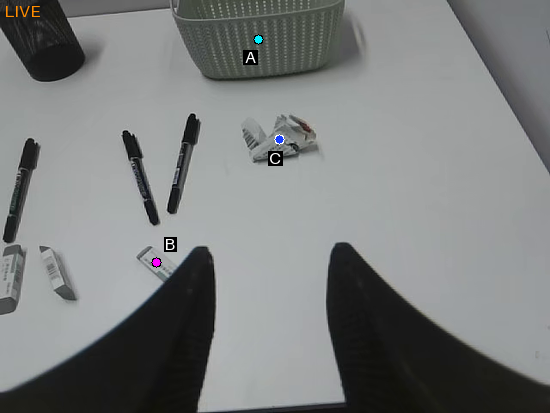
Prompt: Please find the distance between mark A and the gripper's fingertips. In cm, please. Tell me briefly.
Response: Straight-line range from the fingertips to mark A: 40.7 centimetres.

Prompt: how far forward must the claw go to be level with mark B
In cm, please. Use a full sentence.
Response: Along the tool axis, mark B sits beyond the tool tip by 21.2 centimetres.

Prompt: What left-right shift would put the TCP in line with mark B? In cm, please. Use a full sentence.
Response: Seen from the wrist camera, mark B is offset from the fingertips by 9.8 centimetres left.

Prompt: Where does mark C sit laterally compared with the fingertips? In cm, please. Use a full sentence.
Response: The lateral offset of mark C from the gripper fingertips is 1.3 centimetres right.

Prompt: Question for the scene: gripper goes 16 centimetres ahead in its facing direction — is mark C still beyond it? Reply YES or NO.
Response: YES

